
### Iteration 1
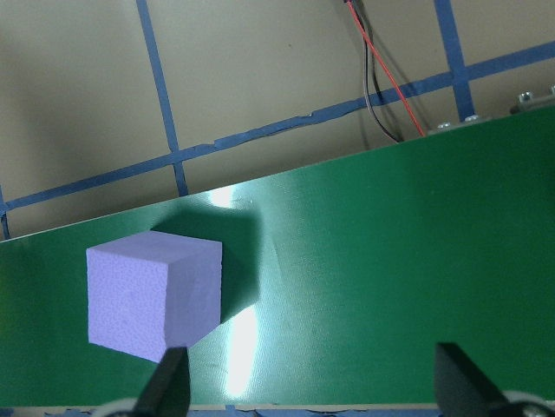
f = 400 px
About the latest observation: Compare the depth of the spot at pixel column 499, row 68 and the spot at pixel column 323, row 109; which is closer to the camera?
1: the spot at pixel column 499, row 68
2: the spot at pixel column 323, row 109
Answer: 1

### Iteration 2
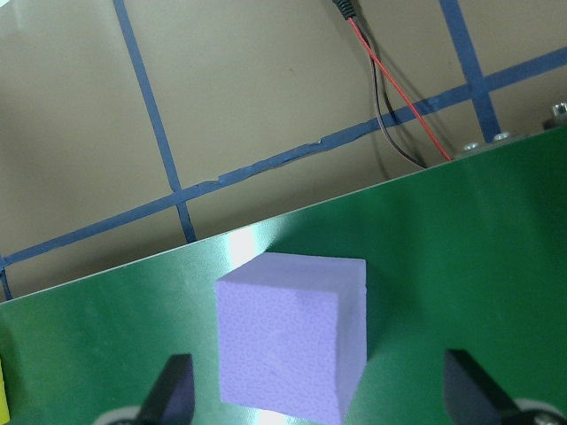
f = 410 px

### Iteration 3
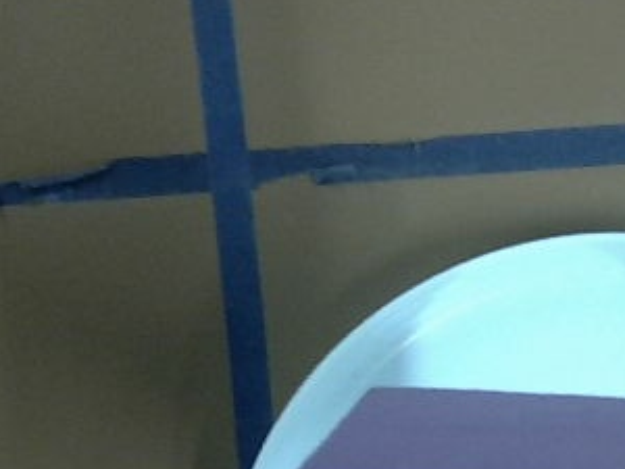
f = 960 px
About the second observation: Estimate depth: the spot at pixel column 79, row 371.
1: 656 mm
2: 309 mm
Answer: 2
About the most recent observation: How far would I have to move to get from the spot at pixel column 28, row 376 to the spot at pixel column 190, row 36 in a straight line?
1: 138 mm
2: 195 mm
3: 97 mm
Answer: 3
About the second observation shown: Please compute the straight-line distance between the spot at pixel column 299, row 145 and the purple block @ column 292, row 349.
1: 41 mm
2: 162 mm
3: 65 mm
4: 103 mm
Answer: 2
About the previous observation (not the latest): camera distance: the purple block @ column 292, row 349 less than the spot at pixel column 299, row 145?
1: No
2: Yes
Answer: 2
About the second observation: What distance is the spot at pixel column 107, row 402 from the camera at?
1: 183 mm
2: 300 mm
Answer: 2
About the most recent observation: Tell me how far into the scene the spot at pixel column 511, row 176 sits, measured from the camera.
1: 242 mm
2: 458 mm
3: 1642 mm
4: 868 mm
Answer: 1
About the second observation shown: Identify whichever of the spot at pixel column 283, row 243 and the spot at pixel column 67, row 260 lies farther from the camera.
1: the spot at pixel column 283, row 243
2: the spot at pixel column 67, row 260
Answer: 2
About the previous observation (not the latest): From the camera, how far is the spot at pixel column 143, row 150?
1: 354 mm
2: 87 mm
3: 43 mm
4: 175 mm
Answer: 1
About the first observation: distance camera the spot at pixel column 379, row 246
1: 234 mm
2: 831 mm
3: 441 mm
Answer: 1
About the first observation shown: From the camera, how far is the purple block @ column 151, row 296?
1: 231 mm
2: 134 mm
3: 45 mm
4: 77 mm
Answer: 1
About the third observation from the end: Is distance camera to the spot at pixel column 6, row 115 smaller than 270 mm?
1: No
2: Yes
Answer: 1
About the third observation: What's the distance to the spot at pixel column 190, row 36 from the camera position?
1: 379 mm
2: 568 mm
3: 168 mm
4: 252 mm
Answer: 4
